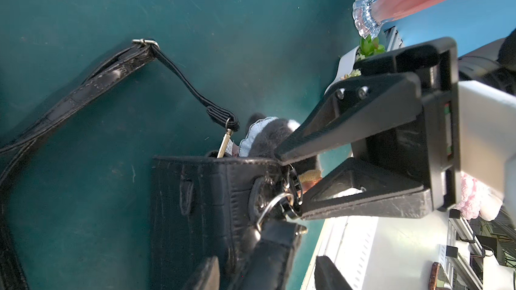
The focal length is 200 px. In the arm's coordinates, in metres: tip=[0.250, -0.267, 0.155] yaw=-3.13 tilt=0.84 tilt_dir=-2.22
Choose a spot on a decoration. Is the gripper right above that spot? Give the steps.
Decoration: at (267, 133)
Spot straight below the gripper: (269, 252)
Gap right in the image ≈ 0.046 m
Gap up in the image ≈ 0.067 m
Image right, in the arm's axes = (cos(yaw), sin(yaw)) = (cos(-3.13), sin(-3.13)) = (-1.000, -0.012)
Image up, in the arm's axes = (-sin(yaw), cos(yaw)) = (0.012, -1.000)
Move = gap right × image right + gap up × image up = 0.046 × (-1.000, -0.012) + 0.067 × (0.012, -1.000) = (-0.045, -0.068) m
Target = tip + move = (0.250, -0.267) + (-0.045, -0.068) = (0.205, -0.335) m
Length of the move = √((-0.045)² + (-0.068)²) = 0.082 m
Lined up (within 0.02 m)? 0.082 ≥ 0.02, so no
